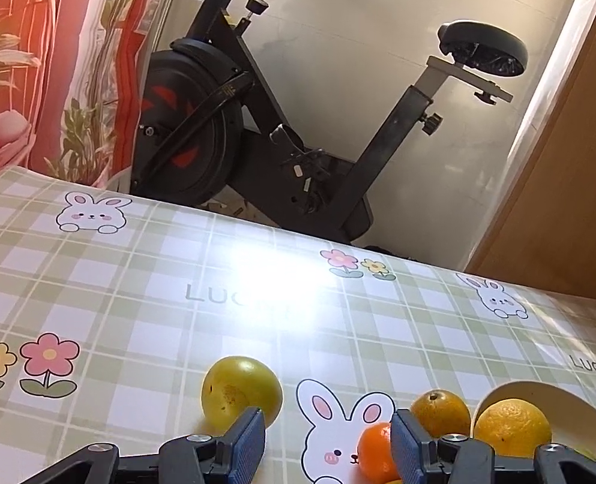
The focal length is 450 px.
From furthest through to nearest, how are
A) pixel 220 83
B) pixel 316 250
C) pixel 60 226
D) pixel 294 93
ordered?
pixel 294 93 → pixel 220 83 → pixel 316 250 → pixel 60 226

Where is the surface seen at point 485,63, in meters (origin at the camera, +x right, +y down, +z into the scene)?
(0.385, -0.391, 0.844)

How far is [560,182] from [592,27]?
24.7cm

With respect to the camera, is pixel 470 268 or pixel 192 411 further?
pixel 470 268

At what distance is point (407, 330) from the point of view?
0.38m

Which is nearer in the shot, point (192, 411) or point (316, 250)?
point (192, 411)

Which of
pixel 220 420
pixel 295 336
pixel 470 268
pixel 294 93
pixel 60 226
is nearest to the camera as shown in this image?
pixel 220 420

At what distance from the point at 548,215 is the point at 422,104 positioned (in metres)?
0.42

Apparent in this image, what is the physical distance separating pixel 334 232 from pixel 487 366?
770 mm

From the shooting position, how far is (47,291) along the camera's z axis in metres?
0.30

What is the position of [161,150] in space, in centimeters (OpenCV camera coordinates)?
(-37.5, -25.9, 119.3)

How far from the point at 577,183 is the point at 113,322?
2.072ft

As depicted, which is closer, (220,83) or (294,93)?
(220,83)

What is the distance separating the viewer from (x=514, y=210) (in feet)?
2.09

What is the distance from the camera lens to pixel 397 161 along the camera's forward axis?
1320mm

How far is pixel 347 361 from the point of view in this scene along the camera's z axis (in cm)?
32.7

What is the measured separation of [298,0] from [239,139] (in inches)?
19.48

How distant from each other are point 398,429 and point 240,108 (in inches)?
42.58

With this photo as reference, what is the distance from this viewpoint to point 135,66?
1.01 metres

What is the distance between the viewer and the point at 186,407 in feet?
0.82

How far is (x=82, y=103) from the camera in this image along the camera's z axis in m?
0.80

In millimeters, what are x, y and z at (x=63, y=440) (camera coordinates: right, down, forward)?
(-131, 103, 204)

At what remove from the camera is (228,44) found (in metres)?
1.06
